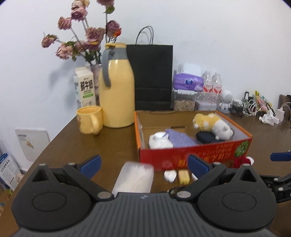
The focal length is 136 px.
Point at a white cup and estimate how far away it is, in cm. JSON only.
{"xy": [159, 140], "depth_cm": 37.8}
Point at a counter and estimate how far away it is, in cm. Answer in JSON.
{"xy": [73, 142], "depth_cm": 40.4}
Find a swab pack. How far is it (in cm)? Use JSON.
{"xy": [134, 177], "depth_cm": 23.4}
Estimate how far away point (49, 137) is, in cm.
81.0
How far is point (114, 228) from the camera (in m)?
0.039
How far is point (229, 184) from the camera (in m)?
0.061
